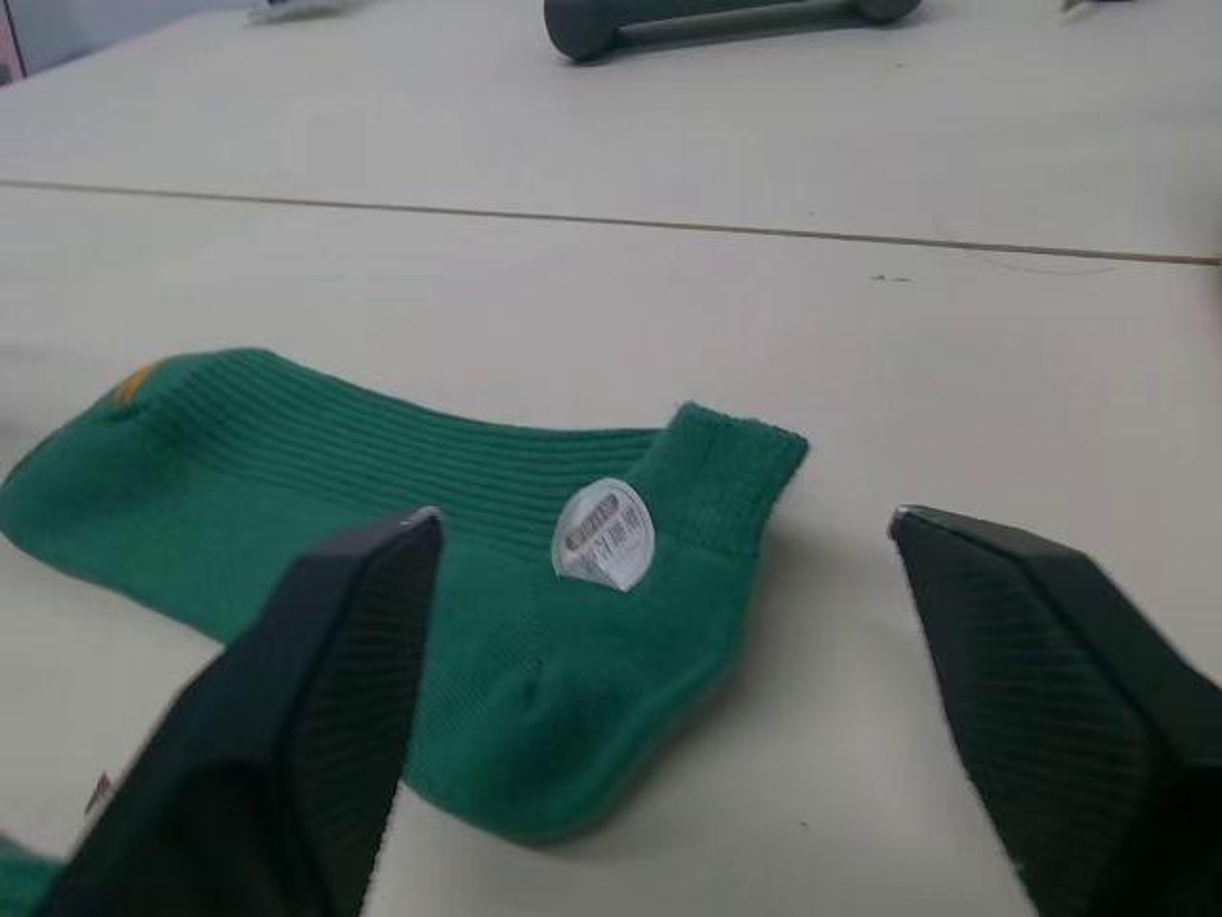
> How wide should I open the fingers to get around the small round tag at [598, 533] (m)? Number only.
0.020
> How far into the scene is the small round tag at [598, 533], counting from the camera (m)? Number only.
0.136
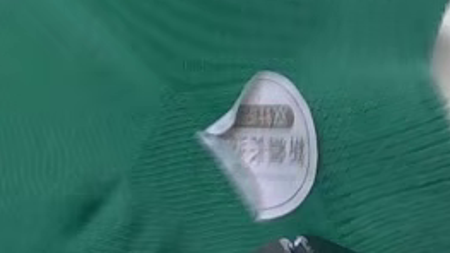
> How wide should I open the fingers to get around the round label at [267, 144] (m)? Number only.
0.017
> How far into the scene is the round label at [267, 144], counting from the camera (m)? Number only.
0.115
